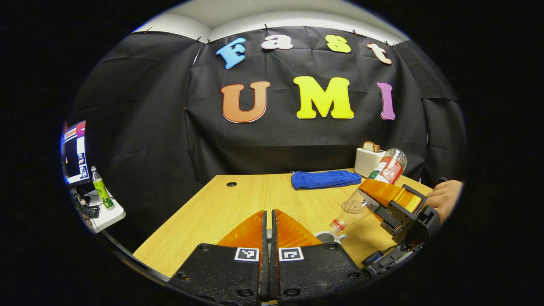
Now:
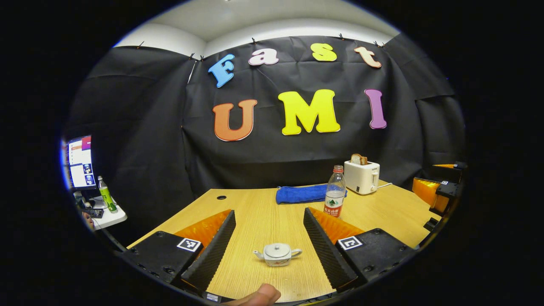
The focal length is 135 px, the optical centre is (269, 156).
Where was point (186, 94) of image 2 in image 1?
[191, 76]
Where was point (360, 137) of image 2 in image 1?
[371, 127]
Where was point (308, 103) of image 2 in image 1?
[324, 89]
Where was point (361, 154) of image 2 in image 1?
[374, 142]
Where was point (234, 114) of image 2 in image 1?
[245, 95]
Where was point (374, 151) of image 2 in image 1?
[382, 141]
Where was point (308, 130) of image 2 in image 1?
[323, 115]
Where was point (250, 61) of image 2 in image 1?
[263, 45]
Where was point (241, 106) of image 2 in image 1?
[252, 87]
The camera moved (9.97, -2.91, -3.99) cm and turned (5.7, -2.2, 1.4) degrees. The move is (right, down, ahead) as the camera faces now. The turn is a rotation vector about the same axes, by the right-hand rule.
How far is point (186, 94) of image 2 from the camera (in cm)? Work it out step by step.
In image 1: (191, 76)
Lens distortion: too large to triangulate
Depth ≈ 83.7 cm
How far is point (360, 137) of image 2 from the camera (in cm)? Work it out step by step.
In image 1: (371, 127)
Lens distortion: too large to triangulate
Depth ≈ 66.4 cm
